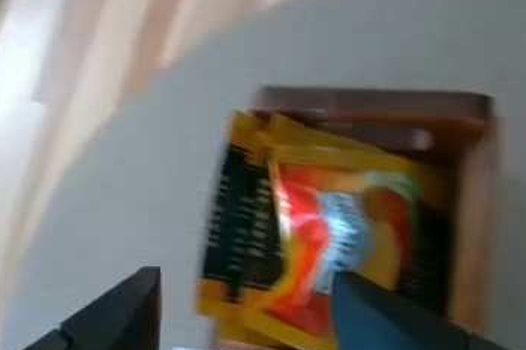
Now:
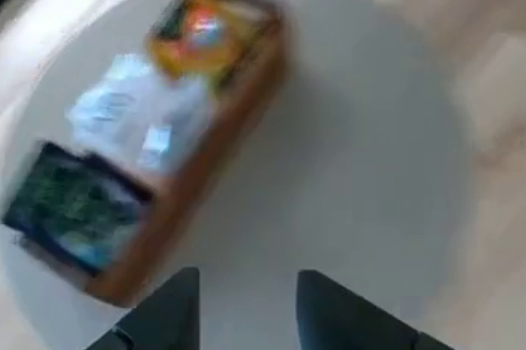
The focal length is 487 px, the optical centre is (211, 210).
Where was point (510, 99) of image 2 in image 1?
out of view
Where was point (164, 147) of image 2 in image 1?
out of view
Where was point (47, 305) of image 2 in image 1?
out of view
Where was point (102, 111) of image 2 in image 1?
out of view
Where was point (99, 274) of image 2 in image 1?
out of view
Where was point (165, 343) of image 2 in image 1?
on the gripper
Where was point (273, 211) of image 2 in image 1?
out of view
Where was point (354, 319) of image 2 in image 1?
on the gripper
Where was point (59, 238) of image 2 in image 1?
out of view
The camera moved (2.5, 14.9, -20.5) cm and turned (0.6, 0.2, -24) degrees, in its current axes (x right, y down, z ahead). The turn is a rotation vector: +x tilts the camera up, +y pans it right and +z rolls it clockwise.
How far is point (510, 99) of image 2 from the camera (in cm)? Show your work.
Match in image 1: out of view, so can't triangulate
Depth by eye ≈ 34.6 cm
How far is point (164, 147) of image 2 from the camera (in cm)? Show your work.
Match in image 1: out of view, so can't triangulate
Depth by eye ≈ 34.1 cm
